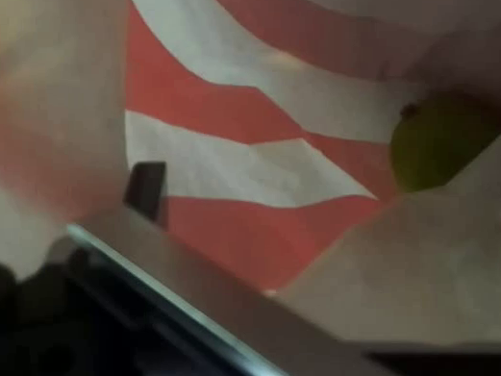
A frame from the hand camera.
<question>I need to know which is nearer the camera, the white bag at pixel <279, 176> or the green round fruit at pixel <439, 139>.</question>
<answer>The green round fruit is closer to the camera.</answer>
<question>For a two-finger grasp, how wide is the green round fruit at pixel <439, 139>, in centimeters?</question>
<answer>My estimate is 2.5 centimeters.</answer>
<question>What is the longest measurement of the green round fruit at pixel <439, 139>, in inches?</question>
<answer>It's 1.4 inches long.</answer>
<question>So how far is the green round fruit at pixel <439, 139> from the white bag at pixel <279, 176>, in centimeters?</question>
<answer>Looks like 6.4 centimeters.</answer>
